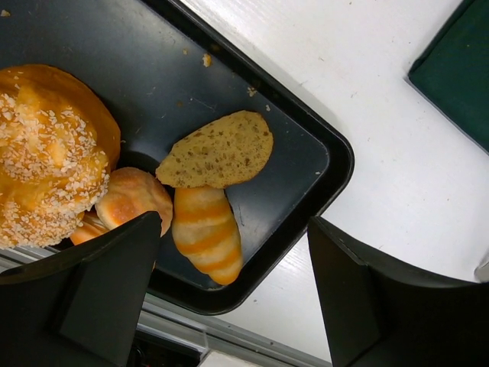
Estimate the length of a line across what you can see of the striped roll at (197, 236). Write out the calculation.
Real size: about 6.3 cm
Edge pixels: (173, 239), (239, 233)
Apparent size = sqrt((239 - 173)^2 + (239 - 233)^2) = 66 px
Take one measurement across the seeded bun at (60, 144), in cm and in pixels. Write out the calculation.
Real size: about 12.8 cm
Edge pixels: (60, 69), (60, 241)
Apparent size = 241 - 69 = 172 px
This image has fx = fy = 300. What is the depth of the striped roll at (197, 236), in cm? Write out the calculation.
Distance = focal length * real size / apparent size = 300 * 6.3 / 66 = 28.6 cm
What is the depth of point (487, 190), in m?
0.342
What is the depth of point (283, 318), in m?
0.381
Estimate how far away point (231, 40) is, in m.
0.243
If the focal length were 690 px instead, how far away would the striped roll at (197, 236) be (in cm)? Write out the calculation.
Distance = focal length * real size / apparent size = 690 * 6.3 / 66 = 65.9 cm
